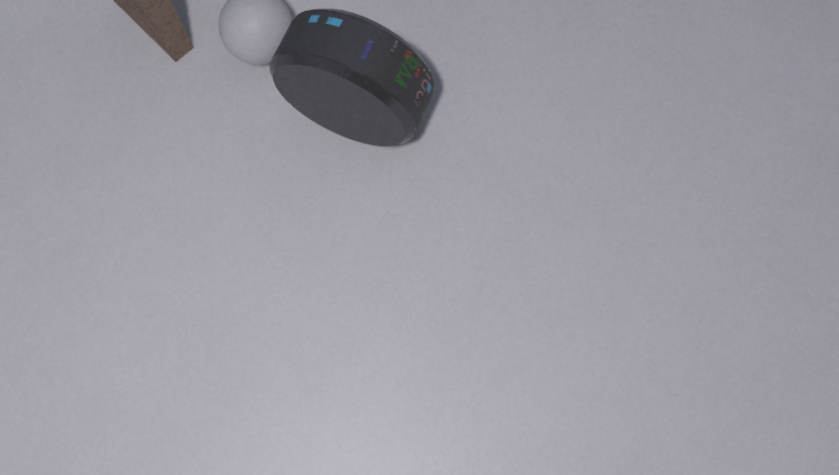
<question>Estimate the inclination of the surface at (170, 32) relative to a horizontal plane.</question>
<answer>Around 90 degrees.</answer>
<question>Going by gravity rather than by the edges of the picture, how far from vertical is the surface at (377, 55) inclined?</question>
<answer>Around 67 degrees.</answer>
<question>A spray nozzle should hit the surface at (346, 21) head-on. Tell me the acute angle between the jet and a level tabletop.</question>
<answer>Around 85 degrees.</answer>
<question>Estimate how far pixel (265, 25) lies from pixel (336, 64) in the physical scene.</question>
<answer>Around 8 centimeters.</answer>
